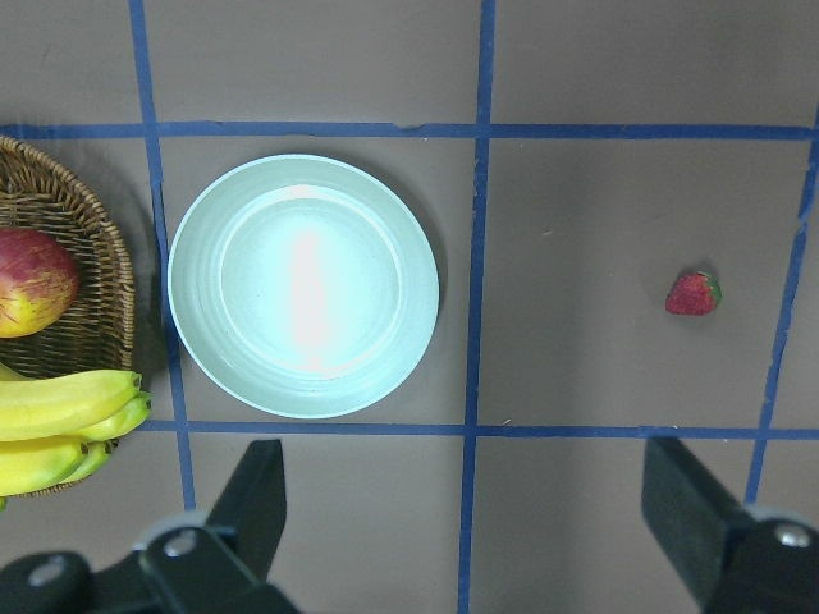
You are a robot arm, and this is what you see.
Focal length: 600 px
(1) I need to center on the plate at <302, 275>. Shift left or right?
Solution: left
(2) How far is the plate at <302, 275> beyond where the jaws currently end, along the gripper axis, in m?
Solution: 0.296
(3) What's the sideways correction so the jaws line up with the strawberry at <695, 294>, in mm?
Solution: right: 181
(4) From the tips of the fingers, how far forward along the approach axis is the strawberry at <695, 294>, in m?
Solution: 0.281
